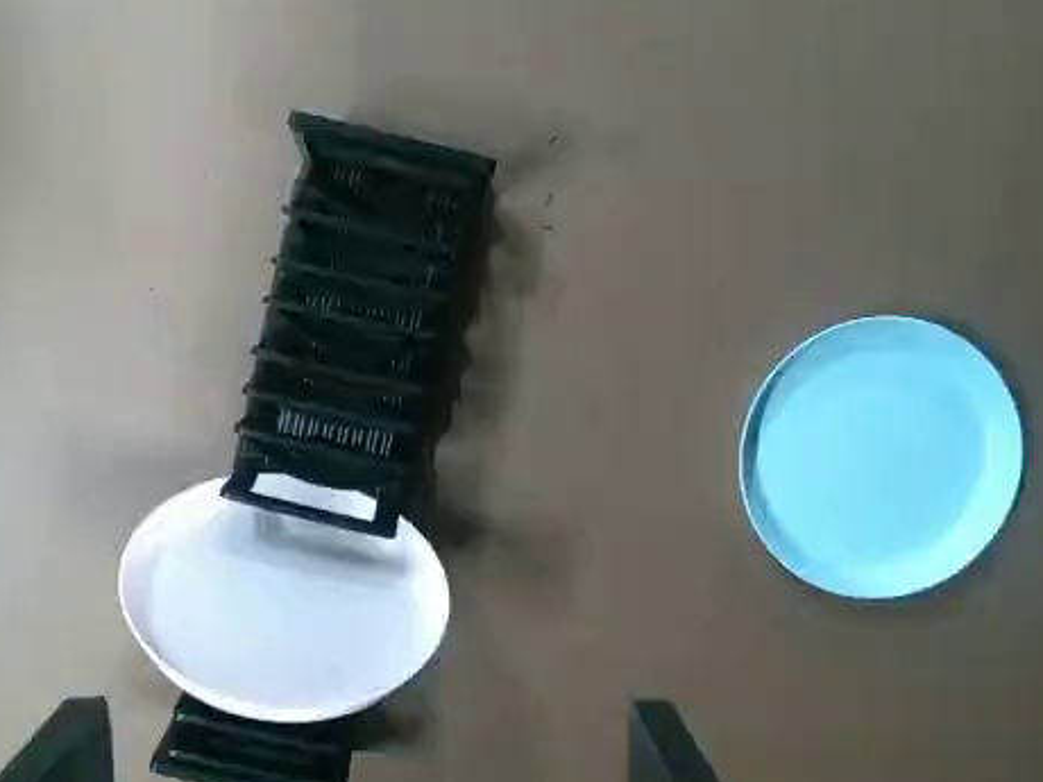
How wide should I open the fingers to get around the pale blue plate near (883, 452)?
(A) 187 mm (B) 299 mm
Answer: (A)
